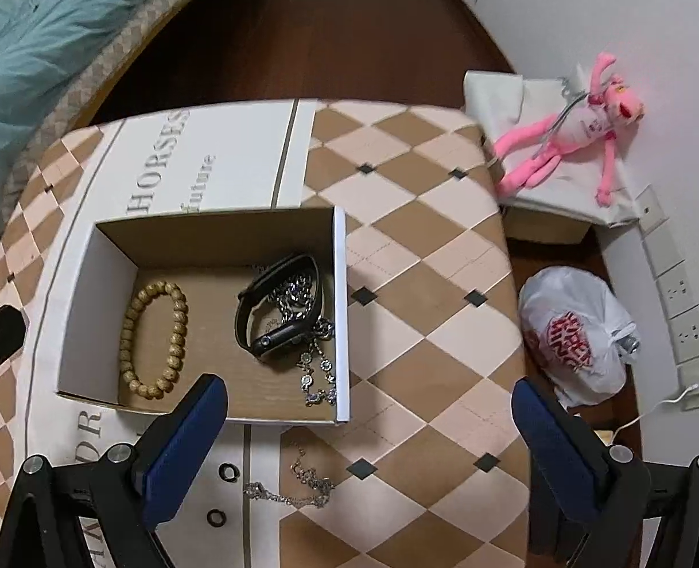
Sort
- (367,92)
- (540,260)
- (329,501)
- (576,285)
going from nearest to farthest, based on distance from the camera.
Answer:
1. (329,501)
2. (576,285)
3. (540,260)
4. (367,92)

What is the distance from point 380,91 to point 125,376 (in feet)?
3.596

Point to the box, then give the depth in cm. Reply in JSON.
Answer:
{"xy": [339, 312], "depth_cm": 17.5}

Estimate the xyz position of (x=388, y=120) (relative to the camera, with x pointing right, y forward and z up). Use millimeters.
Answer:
(38, 332, 166)

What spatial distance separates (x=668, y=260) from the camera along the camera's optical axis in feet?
1.531

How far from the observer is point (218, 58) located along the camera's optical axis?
1134 millimetres

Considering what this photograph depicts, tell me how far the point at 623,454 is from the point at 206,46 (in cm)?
169.2

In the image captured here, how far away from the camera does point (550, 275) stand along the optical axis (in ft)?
2.153

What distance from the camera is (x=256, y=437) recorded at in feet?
0.703

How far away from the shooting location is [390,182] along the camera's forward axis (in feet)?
0.979

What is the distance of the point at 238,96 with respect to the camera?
1019mm

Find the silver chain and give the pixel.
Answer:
(288, 499)

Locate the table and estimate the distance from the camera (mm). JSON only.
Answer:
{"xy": [416, 256], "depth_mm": 269}

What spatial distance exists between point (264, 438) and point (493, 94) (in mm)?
866

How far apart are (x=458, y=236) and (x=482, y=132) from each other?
0.611ft

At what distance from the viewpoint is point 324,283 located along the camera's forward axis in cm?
25.7

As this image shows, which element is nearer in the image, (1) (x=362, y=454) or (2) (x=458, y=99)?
(1) (x=362, y=454)

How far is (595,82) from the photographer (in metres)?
0.513

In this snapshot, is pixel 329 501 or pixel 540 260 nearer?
pixel 329 501

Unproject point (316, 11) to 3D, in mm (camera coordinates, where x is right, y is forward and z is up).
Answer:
(-177, 1312, 1294)
